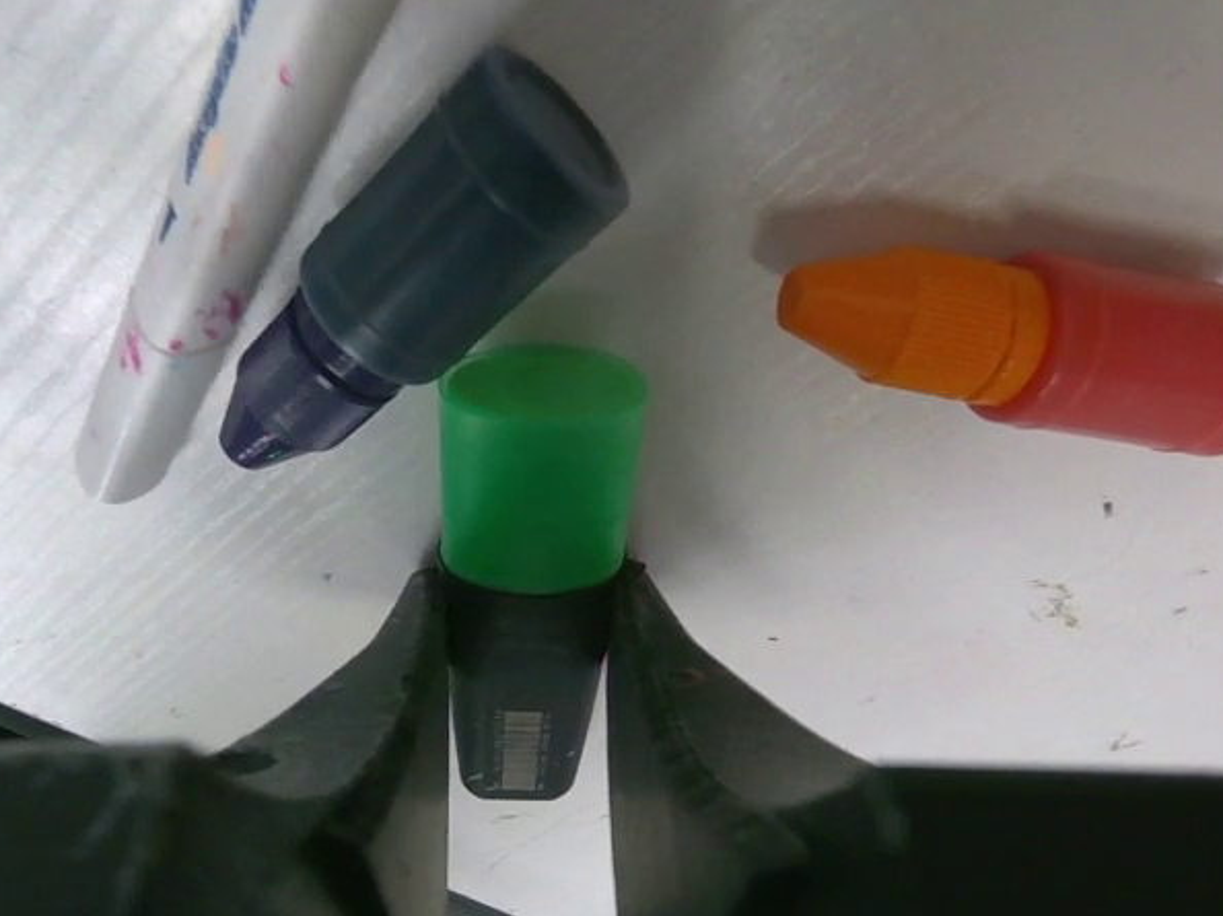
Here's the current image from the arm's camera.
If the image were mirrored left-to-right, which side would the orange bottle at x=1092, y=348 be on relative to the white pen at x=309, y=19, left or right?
Left.
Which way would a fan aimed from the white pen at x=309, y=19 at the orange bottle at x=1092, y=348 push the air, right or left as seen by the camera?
Right.
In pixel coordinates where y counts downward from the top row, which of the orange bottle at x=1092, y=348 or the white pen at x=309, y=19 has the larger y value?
The orange bottle.
